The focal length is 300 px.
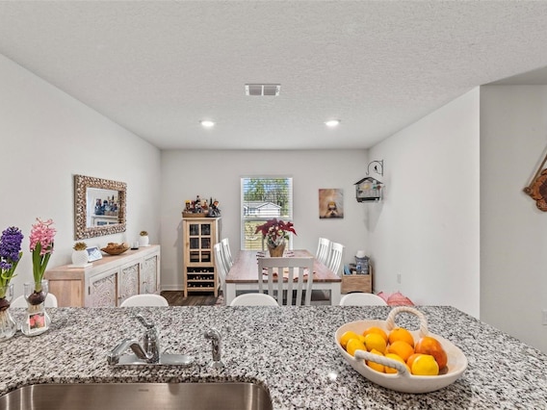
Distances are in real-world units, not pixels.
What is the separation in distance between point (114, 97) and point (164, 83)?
26.0 inches

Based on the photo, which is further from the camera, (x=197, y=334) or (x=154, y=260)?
(x=154, y=260)

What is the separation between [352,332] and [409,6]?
1567 millimetres

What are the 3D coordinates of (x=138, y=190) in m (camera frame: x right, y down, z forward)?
(-1.95, -0.22, 4.19)

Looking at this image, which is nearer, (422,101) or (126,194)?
(422,101)

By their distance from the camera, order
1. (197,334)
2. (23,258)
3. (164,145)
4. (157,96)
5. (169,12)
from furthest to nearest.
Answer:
(164,145) > (157,96) > (23,258) > (169,12) > (197,334)

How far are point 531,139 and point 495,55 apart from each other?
0.97 m

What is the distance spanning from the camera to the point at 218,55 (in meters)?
1.93

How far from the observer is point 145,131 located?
3873 mm

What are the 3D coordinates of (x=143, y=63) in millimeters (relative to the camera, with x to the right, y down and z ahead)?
(-899, -984, 2022)

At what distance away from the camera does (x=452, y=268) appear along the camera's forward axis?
289 cm

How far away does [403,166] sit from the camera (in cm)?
396

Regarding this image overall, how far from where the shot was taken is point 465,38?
5.90 feet

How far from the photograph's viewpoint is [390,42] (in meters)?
1.84

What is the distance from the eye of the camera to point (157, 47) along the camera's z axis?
6.01 ft

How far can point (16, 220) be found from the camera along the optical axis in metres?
2.04

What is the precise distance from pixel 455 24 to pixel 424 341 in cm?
169

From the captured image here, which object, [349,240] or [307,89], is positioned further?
[349,240]

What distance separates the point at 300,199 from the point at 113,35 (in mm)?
3937

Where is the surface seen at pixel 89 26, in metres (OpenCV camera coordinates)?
(-1.02, -0.99, 1.61)

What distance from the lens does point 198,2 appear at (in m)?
1.45

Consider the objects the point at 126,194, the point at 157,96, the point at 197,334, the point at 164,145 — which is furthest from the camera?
the point at 164,145

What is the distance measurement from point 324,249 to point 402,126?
1.98 meters
